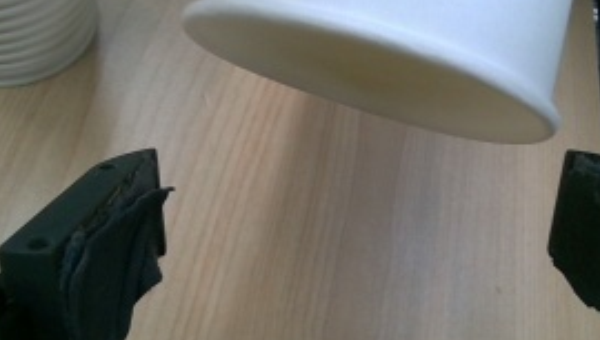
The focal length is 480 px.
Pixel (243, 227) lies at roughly 7.5 in from the camera.
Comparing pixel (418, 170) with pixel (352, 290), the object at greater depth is pixel (418, 170).
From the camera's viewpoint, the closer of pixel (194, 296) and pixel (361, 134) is pixel (194, 296).
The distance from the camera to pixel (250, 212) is 7.6 in.
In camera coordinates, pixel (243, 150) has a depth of 8.0 in.
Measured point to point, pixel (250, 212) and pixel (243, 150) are 1.1 in apart.
